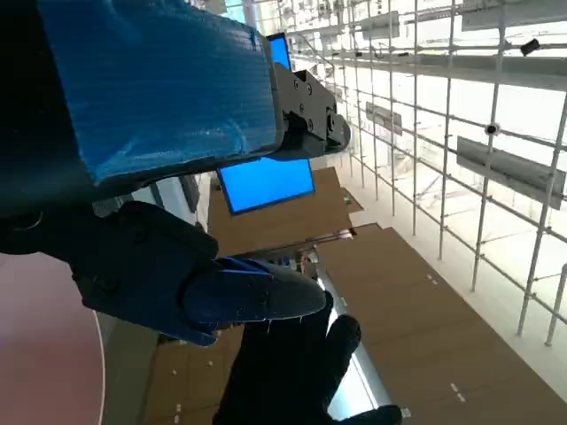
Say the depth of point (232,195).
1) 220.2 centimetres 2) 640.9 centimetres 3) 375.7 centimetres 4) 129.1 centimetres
4) 129.1 centimetres
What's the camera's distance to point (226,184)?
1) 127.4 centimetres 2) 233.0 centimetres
1) 127.4 centimetres
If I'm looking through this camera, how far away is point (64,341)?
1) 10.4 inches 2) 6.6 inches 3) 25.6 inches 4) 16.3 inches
1) 10.4 inches
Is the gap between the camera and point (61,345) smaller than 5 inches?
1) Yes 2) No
2) No
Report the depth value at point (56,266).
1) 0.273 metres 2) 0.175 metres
1) 0.273 metres
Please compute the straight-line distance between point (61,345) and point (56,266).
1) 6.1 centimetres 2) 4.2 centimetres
1) 6.1 centimetres
